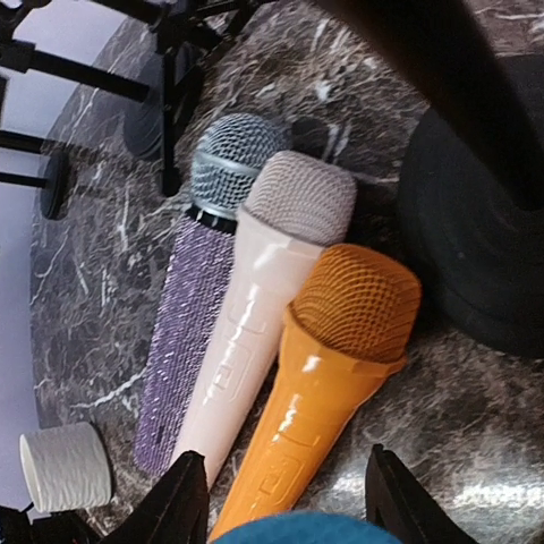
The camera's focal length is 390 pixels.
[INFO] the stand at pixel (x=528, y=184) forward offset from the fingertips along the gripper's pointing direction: 2.8 centimeters.
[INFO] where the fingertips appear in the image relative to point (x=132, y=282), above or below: Below.
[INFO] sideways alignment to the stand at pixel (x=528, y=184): 6.4 centimeters to the right.
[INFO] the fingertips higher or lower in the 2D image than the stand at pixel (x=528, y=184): Lower.
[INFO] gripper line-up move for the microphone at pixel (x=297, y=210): 0.4 centimeters to the right and 4.6 centimeters up.
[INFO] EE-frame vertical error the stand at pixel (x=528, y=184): 7.1 centimeters up.
